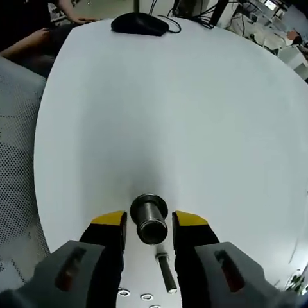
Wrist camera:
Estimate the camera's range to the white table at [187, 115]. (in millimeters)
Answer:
It's 160 millimeters away.
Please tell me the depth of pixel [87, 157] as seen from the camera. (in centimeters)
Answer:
14.0 centimeters.
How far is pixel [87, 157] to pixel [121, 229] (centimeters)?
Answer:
Looks like 9.6 centimeters.
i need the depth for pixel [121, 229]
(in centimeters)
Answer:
Its depth is about 7.4 centimeters.
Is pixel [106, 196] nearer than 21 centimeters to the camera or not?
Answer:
Yes.
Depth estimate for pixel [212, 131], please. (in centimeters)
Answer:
Roughly 16.0 centimeters.
